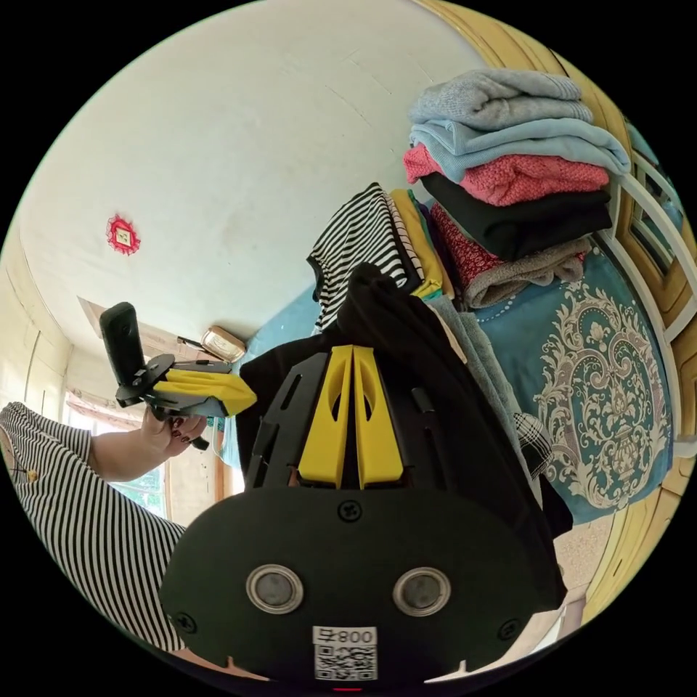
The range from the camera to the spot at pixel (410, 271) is 14.6 inches.
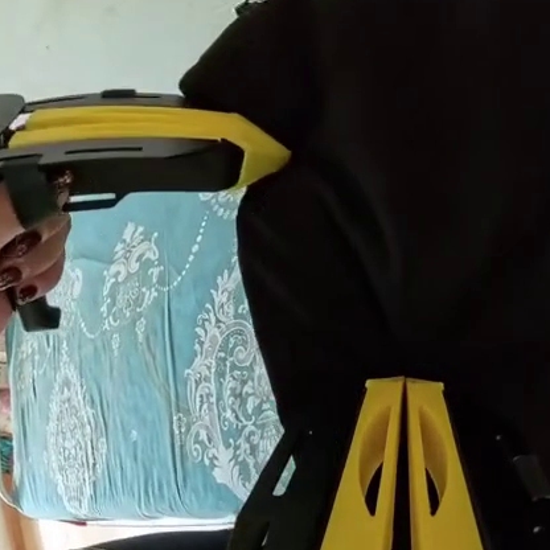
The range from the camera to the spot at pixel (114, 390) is 40.2 inches.
